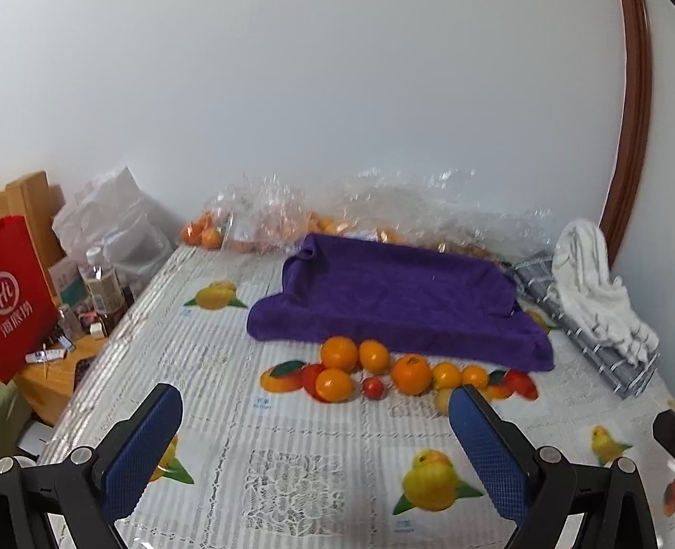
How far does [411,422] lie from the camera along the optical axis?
10.95 inches

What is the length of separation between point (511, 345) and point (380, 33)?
55.0cm

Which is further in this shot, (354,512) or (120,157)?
(120,157)

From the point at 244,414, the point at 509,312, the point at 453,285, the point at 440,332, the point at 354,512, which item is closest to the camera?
the point at 354,512

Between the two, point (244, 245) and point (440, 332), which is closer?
point (440, 332)

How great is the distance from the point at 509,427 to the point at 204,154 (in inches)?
25.71

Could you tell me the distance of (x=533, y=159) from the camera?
1.831 feet

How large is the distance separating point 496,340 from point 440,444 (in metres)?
0.15

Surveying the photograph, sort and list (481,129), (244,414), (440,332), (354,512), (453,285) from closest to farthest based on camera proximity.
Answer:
(354,512), (244,414), (440,332), (453,285), (481,129)

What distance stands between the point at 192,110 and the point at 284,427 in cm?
58.4

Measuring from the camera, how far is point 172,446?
0.724 feet

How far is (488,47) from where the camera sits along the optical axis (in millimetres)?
451

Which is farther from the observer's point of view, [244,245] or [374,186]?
[374,186]

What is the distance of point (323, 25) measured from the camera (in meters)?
0.45

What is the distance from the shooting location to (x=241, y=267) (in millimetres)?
478

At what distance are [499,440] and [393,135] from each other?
57.4cm

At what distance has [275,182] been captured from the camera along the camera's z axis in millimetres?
523

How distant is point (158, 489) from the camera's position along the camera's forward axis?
183 mm

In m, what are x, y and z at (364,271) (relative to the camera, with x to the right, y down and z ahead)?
(0.042, -0.005, 0.500)

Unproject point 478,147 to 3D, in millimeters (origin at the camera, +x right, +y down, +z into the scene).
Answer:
(281, -254, 556)

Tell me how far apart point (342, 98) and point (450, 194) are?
26.1 centimetres

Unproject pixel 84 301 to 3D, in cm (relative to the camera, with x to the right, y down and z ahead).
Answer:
(-58.5, 5.4, 56.9)

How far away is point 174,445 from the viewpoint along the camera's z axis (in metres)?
0.22
